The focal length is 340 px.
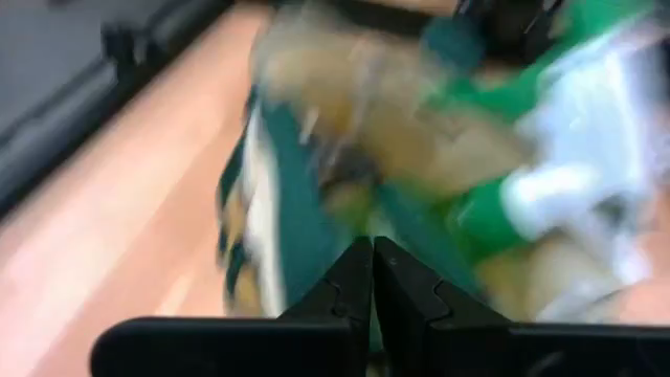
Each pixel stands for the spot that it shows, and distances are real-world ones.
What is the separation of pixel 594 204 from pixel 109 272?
285mm

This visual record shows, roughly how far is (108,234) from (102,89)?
6.44 inches

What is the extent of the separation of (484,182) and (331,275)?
0.087 m

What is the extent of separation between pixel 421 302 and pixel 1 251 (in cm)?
31.7

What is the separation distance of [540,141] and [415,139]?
0.171ft

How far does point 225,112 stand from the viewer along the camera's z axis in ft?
1.134

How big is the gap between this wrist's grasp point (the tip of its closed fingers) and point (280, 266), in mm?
35

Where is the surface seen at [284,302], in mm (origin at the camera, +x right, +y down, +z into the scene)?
(-18, 37, 115)

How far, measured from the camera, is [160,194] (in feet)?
0.926

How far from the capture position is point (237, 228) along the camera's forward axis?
0.484 ft

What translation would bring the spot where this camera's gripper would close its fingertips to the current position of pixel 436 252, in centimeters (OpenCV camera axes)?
(2.9, 0.5, 2.5)

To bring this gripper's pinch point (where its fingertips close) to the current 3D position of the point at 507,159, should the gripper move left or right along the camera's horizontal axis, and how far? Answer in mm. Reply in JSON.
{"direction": "right", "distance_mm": 54}

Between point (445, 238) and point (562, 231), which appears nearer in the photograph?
point (562, 231)

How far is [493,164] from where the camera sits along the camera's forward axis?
13.1 cm

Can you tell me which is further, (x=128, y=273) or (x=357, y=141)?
(x=128, y=273)

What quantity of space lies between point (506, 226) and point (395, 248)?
57mm

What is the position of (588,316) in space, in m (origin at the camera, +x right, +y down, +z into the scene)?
(0.086, 0.043, 0.114)

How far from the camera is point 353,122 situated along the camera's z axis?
0.550 feet

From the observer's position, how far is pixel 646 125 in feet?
0.319

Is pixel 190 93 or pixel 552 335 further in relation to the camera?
pixel 190 93

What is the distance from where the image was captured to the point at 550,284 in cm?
12.0

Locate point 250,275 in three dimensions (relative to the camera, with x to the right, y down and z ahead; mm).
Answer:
(-34, 33, 132)

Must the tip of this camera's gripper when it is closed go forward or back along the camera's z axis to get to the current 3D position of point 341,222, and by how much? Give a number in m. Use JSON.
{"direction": "forward", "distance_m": 0.028}

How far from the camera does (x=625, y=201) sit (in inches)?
4.07

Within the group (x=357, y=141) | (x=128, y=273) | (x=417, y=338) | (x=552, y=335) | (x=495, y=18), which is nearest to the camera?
(x=552, y=335)

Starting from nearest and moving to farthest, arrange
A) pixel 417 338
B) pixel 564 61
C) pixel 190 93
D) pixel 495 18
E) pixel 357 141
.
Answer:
pixel 417 338, pixel 564 61, pixel 357 141, pixel 190 93, pixel 495 18

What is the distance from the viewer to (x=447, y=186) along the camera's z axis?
14.7cm
